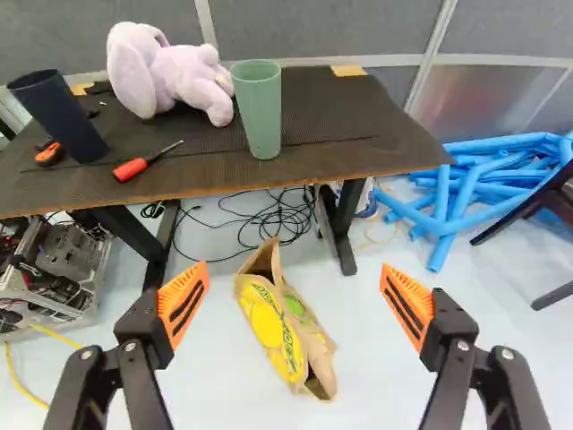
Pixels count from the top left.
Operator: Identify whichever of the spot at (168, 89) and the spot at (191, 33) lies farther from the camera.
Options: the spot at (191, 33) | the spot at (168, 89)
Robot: the spot at (191, 33)
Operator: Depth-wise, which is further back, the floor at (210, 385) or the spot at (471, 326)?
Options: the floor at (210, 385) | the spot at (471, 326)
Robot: the floor at (210, 385)
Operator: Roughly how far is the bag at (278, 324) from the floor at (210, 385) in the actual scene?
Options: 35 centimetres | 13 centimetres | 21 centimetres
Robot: 35 centimetres
